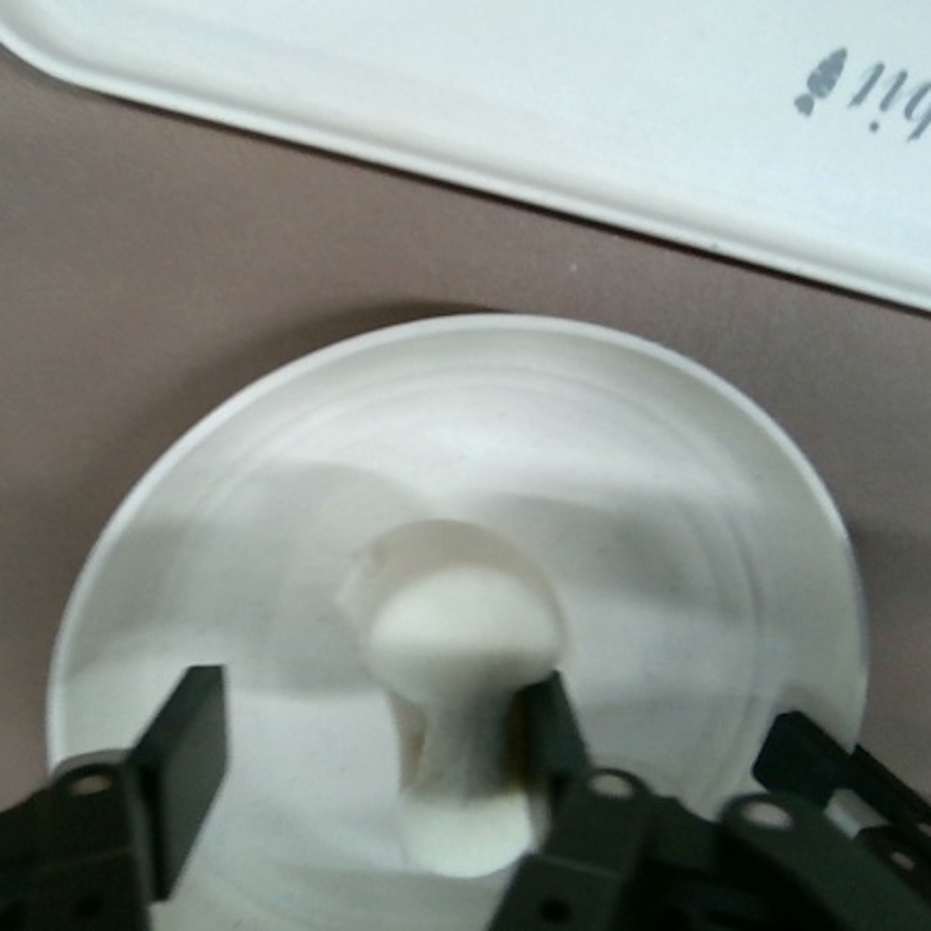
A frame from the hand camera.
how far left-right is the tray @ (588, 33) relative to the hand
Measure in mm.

right: 47

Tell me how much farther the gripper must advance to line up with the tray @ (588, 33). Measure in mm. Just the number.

33

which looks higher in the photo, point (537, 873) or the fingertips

the fingertips

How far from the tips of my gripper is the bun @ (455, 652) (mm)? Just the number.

32

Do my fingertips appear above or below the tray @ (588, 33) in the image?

below

